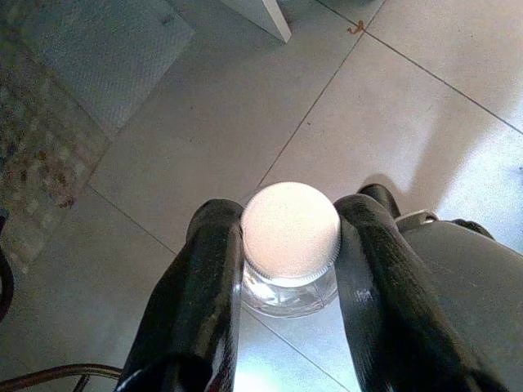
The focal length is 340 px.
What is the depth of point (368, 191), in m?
0.624
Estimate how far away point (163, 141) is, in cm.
73.4
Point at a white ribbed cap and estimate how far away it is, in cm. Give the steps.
Position in the image: (289, 220)
Edge pixels: (290, 182), (290, 287)
Apparent span = 287 - 182 = 105 px
Real span ≈ 2.9 cm
Depth = focal length × real span / apparent span = 340 × 2.9 / 105 = 9.4 cm
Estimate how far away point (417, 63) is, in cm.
58.5
